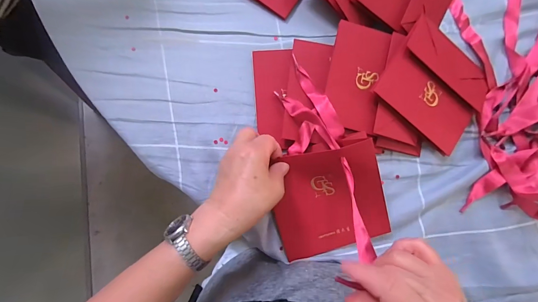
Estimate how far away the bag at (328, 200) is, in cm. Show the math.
Edges: (272, 211), (382, 188)
Actual size ≈ 14.3 cm
Apparent size = √((382 - 272)² + (211 - 188)²) = 112 px
Focal length ≈ 280 px
Depth = focal length × actual size / apparent size = 280 × 14.3 / 112 = 35.8 cm
